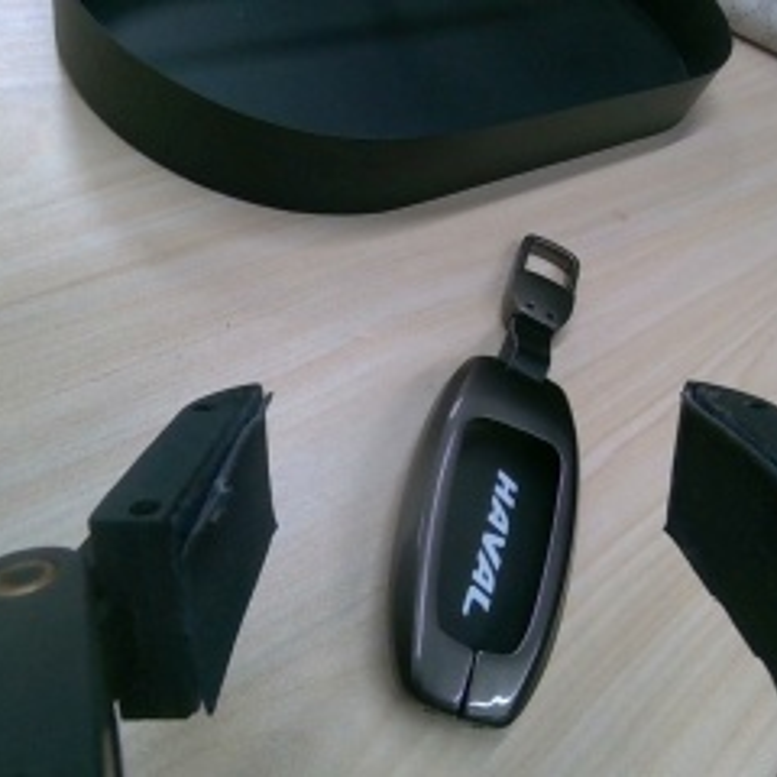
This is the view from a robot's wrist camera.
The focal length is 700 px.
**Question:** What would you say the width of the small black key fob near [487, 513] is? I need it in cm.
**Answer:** 3.9

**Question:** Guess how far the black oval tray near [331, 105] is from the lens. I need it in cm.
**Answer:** 24.2

